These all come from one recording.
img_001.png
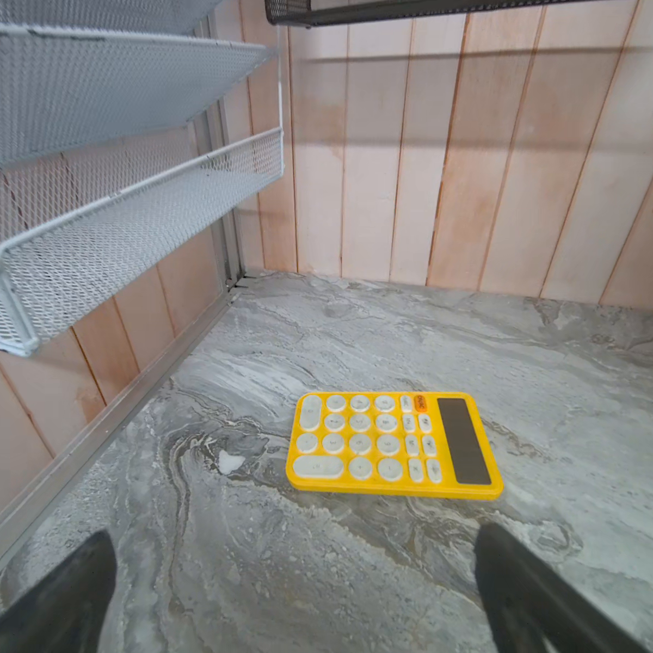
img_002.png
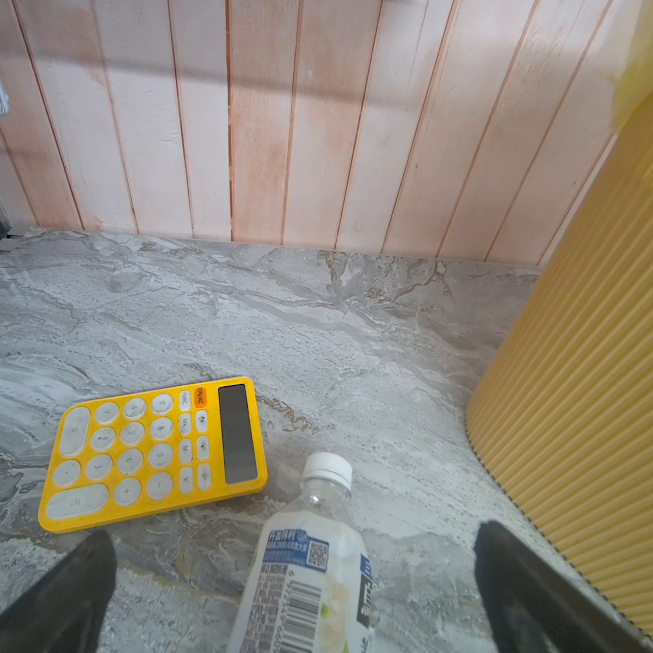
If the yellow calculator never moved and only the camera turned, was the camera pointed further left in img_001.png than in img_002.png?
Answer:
yes
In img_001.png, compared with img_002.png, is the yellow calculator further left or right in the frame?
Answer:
right
